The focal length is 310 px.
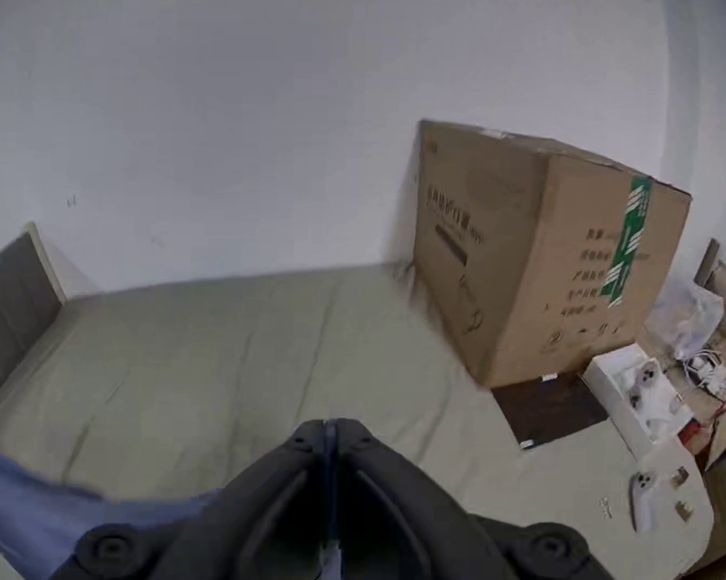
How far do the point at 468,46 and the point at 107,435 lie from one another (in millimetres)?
1417

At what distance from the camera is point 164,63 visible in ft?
2.04

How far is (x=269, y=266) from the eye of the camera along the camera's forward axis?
1.05 metres

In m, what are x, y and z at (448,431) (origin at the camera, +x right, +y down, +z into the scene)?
(0.173, 0.274, 0.552)

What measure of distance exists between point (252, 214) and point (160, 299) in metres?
0.45

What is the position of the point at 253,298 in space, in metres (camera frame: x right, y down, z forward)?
(-0.345, 0.027, 0.926)

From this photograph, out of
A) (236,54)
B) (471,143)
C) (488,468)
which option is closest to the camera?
(488,468)

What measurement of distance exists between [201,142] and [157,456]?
86.2 cm

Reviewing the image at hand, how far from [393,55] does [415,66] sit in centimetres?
7.5

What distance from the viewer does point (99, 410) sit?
20.50 inches

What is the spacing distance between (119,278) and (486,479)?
135.6 cm

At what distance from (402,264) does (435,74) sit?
0.65m

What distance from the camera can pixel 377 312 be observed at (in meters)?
0.87

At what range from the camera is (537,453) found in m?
0.49

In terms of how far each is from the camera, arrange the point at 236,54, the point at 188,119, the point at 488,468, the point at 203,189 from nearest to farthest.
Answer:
the point at 488,468
the point at 236,54
the point at 188,119
the point at 203,189

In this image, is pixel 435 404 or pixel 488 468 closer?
pixel 488 468

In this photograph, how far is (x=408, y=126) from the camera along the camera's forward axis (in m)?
0.86

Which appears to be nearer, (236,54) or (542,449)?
(542,449)

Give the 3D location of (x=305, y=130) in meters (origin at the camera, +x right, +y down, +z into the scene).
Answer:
(-0.162, -0.476, 0.827)

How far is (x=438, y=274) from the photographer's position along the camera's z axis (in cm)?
89.2

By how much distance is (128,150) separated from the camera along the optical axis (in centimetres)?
73.9

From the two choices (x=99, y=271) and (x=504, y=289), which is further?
(x=99, y=271)

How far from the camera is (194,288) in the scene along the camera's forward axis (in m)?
0.98
